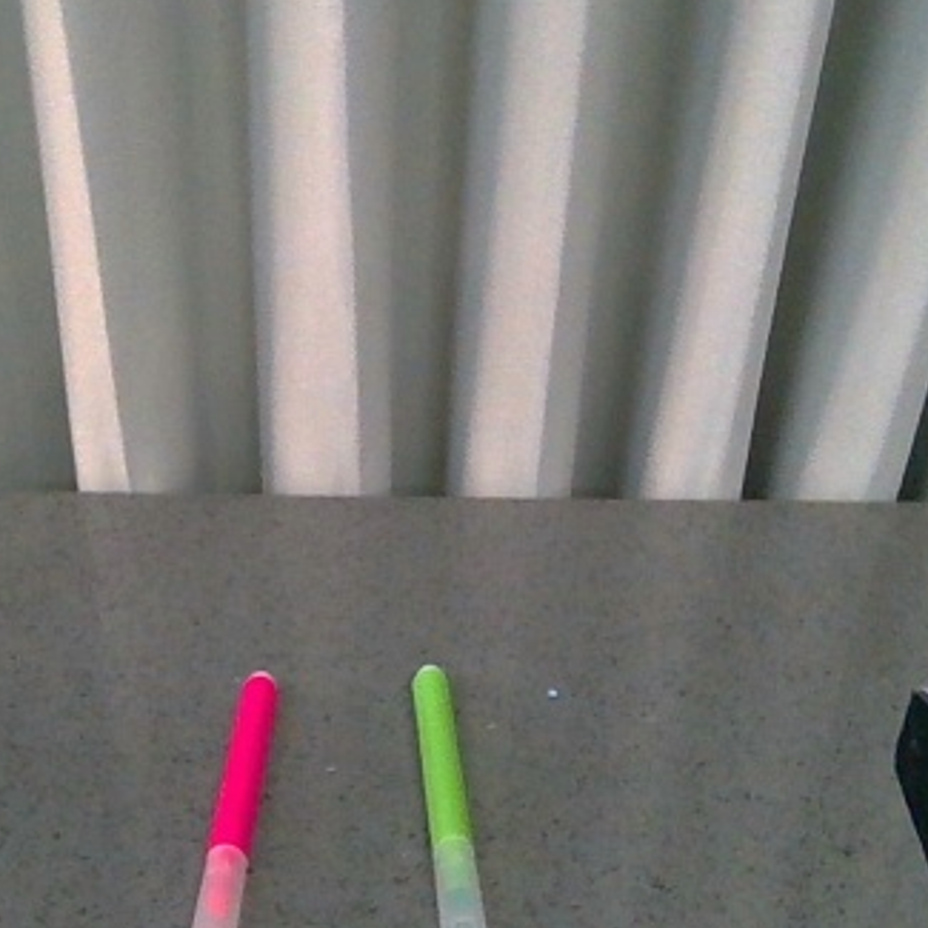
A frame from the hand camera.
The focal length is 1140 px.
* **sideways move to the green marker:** right by 3.9 cm
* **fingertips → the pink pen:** 36.7 cm
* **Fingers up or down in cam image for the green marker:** down
